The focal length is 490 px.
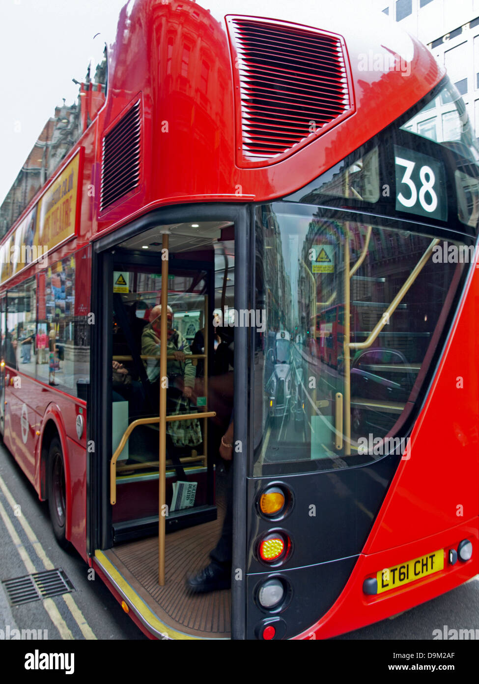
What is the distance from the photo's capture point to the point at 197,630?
2439mm

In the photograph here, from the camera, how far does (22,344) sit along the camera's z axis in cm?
594

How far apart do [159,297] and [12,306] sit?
321cm

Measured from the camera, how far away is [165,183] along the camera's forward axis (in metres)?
2.37

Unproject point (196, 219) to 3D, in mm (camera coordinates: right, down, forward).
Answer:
(-201, -569, 2289)

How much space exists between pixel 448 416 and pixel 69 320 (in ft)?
9.29

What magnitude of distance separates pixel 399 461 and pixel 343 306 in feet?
2.82

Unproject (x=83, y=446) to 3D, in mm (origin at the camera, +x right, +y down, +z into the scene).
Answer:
(-1122, 752, 3539)

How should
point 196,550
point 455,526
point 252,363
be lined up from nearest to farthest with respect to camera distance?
point 252,363, point 455,526, point 196,550

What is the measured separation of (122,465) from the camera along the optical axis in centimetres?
390

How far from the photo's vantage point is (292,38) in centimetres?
237

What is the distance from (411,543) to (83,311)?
2612 millimetres

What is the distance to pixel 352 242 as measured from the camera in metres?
2.39

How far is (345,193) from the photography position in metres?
2.33

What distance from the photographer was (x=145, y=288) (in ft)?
13.2

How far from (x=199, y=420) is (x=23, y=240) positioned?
3182mm

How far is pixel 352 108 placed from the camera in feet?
7.73

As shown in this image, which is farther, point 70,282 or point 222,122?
point 70,282

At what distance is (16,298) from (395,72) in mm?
5158

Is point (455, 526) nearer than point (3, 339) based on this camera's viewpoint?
Yes

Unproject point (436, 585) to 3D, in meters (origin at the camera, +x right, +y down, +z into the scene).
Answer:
(1.10, 1.35, 2.74)

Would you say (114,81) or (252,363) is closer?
(252,363)

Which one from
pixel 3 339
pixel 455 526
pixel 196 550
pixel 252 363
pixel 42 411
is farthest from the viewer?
pixel 3 339
